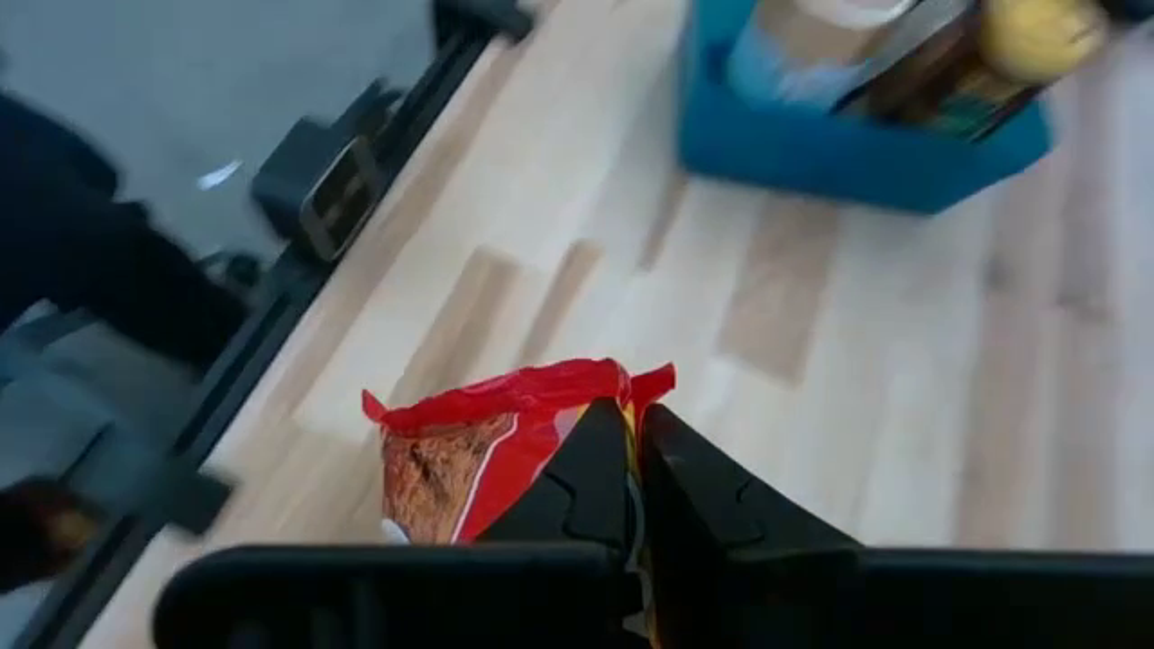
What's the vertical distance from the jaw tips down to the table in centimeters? Approx. 15.9 cm
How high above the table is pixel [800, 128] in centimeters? Approx. 5.6 cm
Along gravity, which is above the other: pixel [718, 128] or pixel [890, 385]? Pixel [718, 128]
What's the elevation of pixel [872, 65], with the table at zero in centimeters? Approx. 8.7 cm
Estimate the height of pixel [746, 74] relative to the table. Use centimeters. Approx. 6.6 cm
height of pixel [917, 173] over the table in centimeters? Approx. 4.0 cm
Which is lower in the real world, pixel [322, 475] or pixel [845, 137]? Pixel [322, 475]
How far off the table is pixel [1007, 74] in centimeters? Approx. 9.4 cm
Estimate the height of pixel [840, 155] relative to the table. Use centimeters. Approx. 4.2 cm
